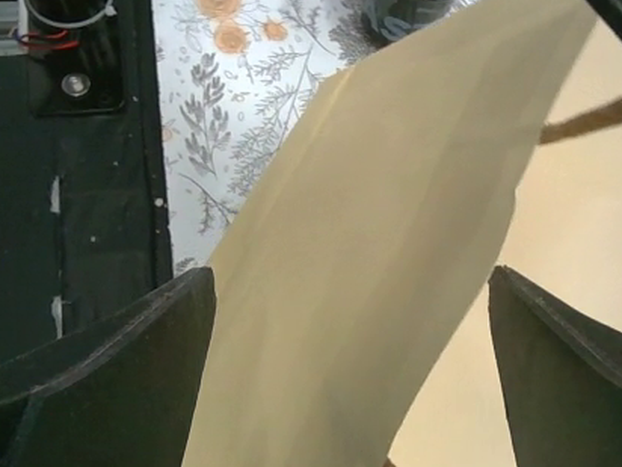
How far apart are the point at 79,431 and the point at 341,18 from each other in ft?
1.626

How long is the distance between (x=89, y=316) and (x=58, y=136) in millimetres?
140

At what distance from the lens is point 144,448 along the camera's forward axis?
10.6 cm

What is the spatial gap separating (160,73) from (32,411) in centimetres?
44.8

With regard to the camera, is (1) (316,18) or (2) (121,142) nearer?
(2) (121,142)

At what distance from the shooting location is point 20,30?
47.7 centimetres

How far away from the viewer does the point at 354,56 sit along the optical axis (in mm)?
512

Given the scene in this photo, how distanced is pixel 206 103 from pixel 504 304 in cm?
39.0

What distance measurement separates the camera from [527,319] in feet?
0.375

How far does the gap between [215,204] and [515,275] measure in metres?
0.346

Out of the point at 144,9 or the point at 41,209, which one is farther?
the point at 144,9

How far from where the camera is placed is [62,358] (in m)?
0.091

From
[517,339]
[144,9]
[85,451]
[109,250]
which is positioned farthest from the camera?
[144,9]

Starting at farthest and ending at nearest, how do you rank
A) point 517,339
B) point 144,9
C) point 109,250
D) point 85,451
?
point 144,9
point 109,250
point 517,339
point 85,451

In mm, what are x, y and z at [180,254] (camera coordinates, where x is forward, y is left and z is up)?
(443, 95, -15)

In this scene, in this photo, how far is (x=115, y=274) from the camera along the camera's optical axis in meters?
0.434

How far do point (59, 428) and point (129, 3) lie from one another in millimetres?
488

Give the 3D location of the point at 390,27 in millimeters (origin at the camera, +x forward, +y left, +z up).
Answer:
(479, -65, 170)

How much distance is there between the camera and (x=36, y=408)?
0.234 feet

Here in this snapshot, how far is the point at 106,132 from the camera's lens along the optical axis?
46.4 cm

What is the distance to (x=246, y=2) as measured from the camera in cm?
51.4

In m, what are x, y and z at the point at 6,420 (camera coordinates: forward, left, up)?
(0.066, 0.032, -0.020)

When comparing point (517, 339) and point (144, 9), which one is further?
point (144, 9)
